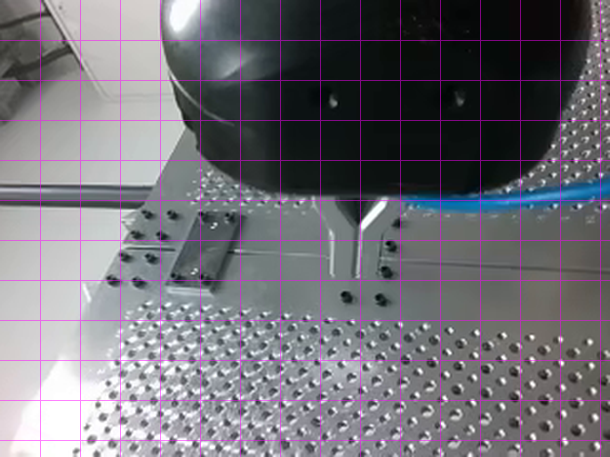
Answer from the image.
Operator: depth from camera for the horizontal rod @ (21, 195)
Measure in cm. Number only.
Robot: 75.9
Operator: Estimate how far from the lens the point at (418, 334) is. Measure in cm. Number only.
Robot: 46.3
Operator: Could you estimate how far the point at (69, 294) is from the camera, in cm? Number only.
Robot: 159.4
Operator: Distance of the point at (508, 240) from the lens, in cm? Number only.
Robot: 50.6
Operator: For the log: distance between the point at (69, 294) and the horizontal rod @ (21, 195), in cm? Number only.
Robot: 90.8
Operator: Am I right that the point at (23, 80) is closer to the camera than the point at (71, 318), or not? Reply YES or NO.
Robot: NO
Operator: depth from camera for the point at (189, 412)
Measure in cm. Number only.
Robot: 46.1
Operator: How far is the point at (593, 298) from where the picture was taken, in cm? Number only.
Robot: 45.1
